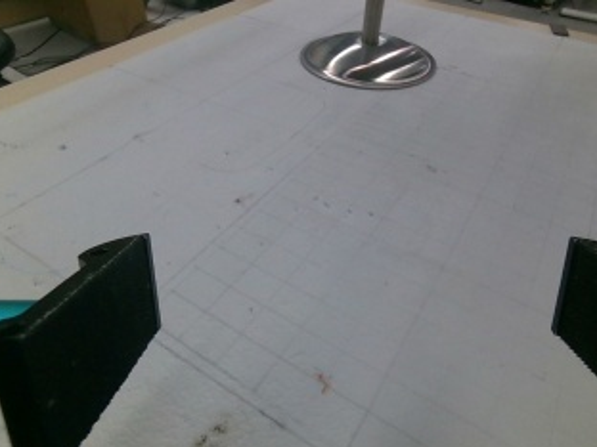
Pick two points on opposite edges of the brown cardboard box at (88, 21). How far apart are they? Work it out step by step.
Physical size ≈ 42.8 cm
Edges: (54, 21), (144, 21)
Size in pixels = 144 - 54 = 90 px
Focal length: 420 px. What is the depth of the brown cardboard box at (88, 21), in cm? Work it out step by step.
Distance = focal length × physical size / size in pixels = 420 × 42.8 / 90 = 199.7 cm
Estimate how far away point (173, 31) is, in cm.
50.4
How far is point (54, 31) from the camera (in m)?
2.005
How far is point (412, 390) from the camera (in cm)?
19.1
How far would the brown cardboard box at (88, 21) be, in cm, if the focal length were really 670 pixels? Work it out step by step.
Distance = focal length × physical size / size in pixels = 670 × 42.8 / 90 = 318.6 cm
